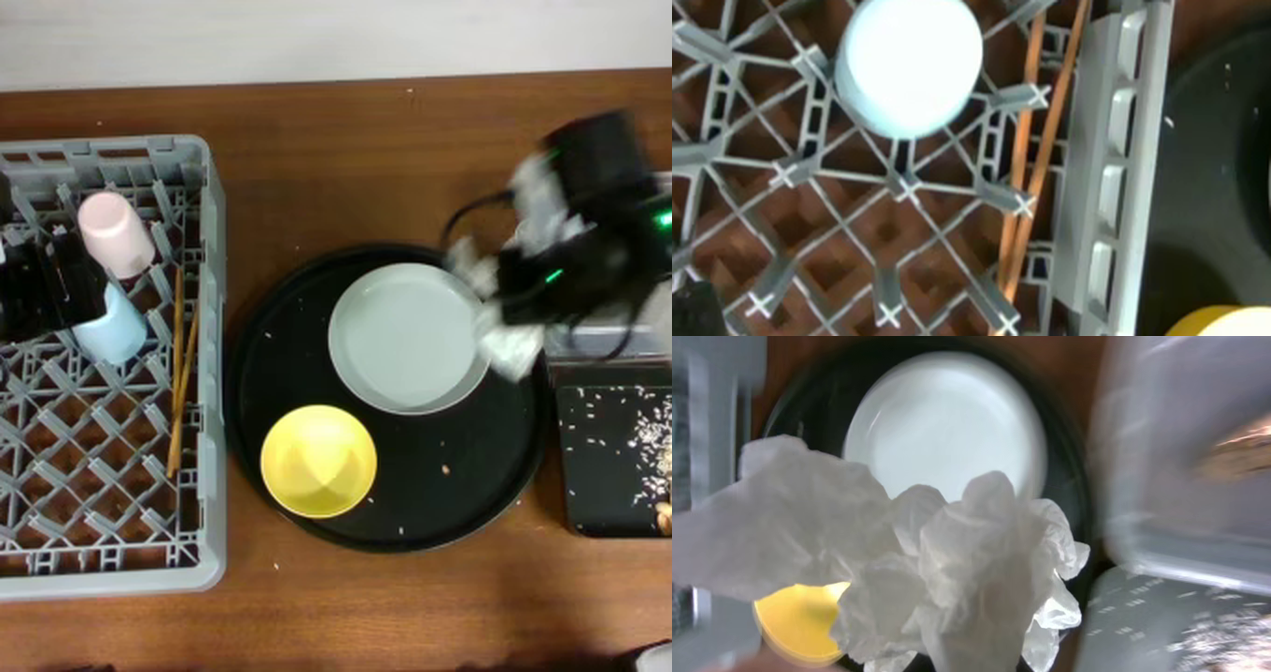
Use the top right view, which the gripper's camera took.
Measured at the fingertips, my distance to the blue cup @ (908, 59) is 165 millimetres.
